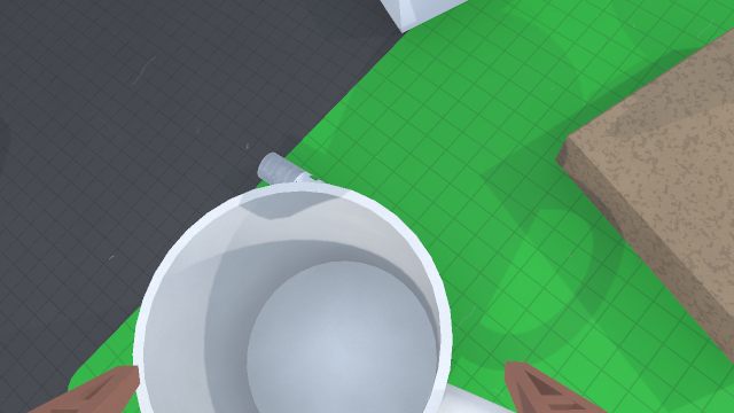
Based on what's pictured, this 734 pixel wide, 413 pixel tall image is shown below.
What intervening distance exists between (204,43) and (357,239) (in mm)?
167

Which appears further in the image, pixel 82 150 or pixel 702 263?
pixel 82 150

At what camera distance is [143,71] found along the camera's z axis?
29.5 centimetres

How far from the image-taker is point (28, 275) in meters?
0.262

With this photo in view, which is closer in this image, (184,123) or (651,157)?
(651,157)

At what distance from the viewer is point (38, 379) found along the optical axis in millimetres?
244

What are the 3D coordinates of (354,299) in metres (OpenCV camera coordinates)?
(-0.005, 0.041, 0.235)

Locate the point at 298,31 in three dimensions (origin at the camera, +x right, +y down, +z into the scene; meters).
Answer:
(-0.038, -0.096, 0.292)

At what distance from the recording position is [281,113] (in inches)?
10.87

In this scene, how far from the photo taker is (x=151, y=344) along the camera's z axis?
15.2cm

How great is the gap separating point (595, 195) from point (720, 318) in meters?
0.066

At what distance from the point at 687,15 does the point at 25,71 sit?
0.359 m

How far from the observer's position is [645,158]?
21.8cm

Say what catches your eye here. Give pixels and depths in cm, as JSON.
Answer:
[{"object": "mug", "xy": [298, 312], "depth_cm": 23.6}]

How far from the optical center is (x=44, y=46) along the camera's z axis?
30.9 cm

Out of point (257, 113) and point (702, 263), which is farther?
point (257, 113)

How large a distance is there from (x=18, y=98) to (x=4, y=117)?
1.3 centimetres

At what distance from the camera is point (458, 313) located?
232 mm
